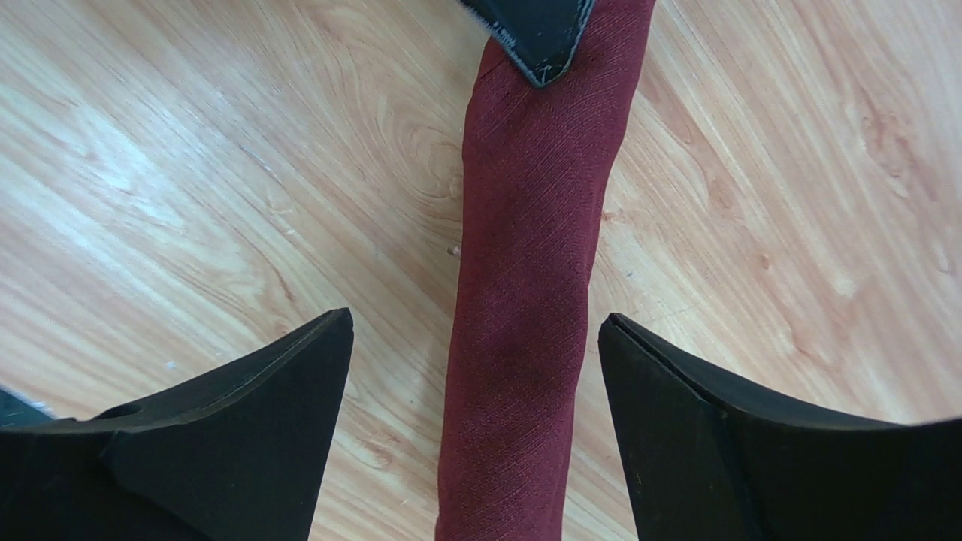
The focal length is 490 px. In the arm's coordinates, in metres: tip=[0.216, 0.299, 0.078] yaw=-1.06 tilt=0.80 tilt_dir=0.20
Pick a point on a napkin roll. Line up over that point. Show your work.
Napkin roll: at (520, 225)
Where the gripper would land: (447, 304)
Error right in the picture ≈ 0.021 m
Error up in the picture ≈ 0.029 m
Picture right, in the arm's axes = (cos(yaw), sin(yaw)) = (cos(-1.06), sin(-1.06)) = (0.489, -0.872)
Picture up, in the arm's axes = (-sin(yaw), cos(yaw)) = (0.872, 0.489)
Move = error right × picture right + error up × picture up = 0.021 × (0.489, -0.872) + 0.029 × (0.872, 0.489) = (0.036, -0.004) m
Goal = tip + move = (0.216, 0.299) + (0.036, -0.004) = (0.252, 0.295) m
Distance to move = √(0.036² + (-0.004)²) = 0.036 m
Lined up before the move (within 0.02 m)? 0.036 ≥ 0.02, so no
